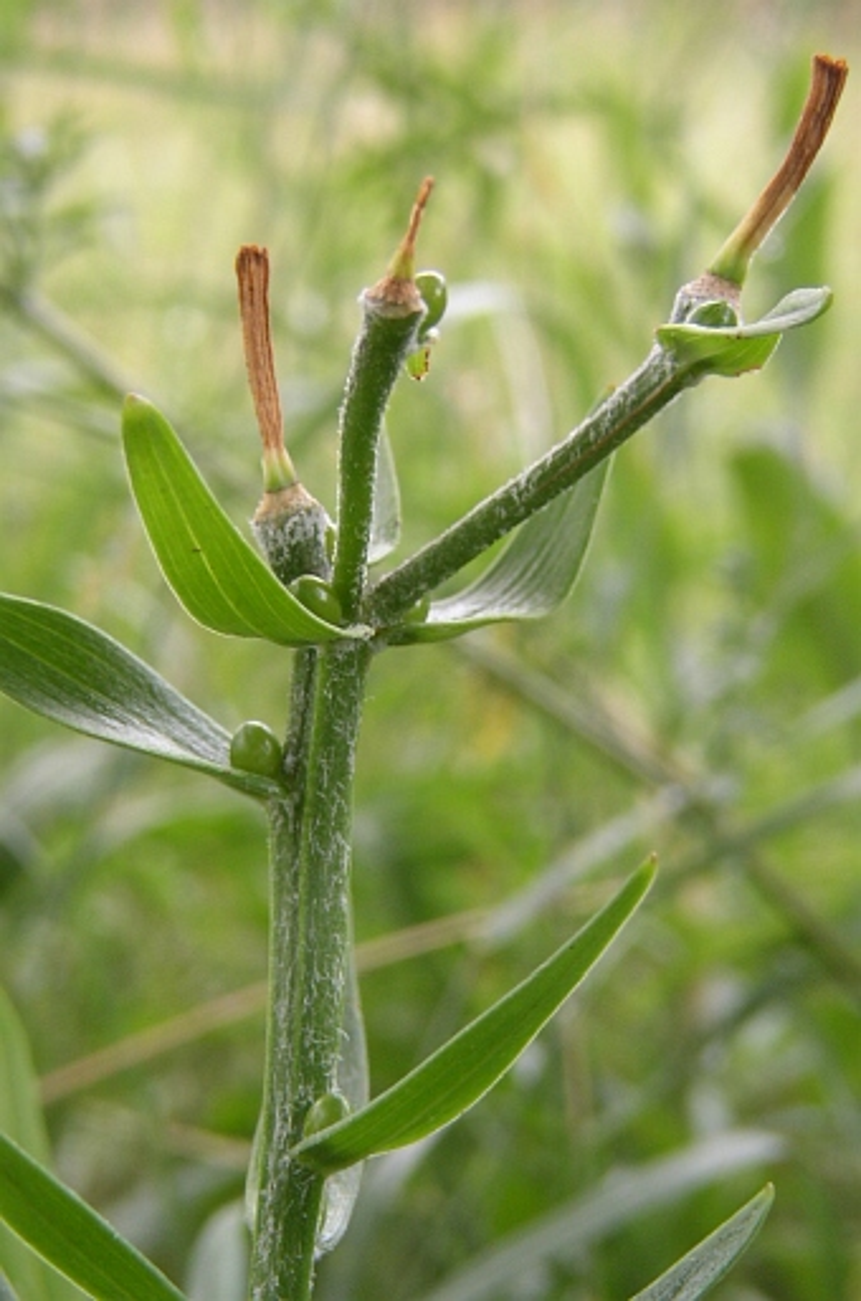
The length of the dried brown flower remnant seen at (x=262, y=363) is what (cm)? 2.5
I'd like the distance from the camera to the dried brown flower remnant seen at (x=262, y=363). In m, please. 0.233
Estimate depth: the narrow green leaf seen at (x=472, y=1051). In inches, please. 9.6
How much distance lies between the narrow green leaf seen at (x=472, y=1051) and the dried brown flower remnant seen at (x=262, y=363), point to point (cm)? 7.8
